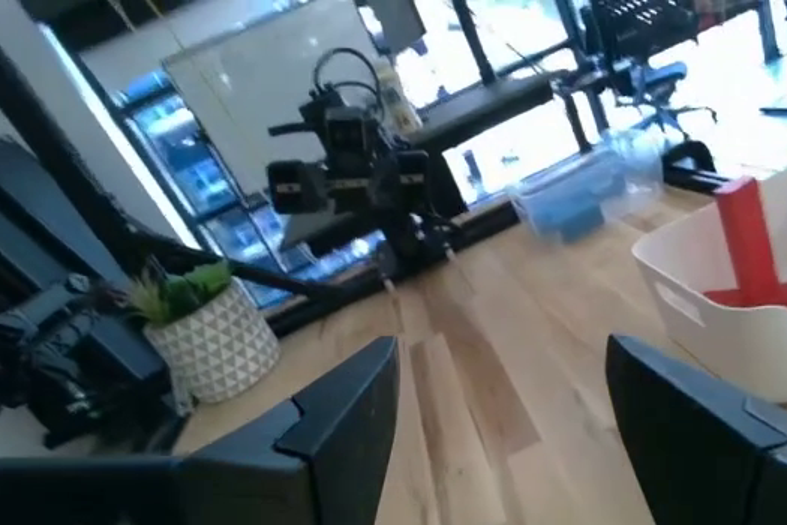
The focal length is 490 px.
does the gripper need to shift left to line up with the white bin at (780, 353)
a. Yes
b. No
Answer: b.
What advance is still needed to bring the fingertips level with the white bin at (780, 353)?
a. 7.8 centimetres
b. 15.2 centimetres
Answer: b.
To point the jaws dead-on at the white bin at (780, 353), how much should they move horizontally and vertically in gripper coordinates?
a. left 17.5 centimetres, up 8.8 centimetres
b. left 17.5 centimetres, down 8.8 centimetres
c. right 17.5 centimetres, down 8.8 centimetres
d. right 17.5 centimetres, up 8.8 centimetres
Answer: c.
